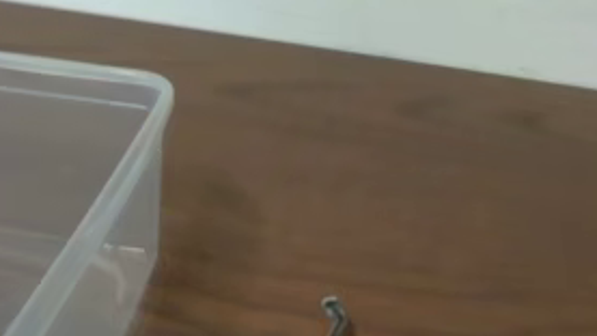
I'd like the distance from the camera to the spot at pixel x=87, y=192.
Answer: roughly 35.8 cm
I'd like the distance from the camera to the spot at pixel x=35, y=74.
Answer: roughly 32.7 cm
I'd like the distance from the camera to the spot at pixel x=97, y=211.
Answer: roughly 24.1 cm
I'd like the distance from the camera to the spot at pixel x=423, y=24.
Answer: roughly 58.3 cm
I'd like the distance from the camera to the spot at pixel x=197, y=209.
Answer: roughly 41.4 cm
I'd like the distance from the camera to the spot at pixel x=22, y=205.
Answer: roughly 37.0 cm
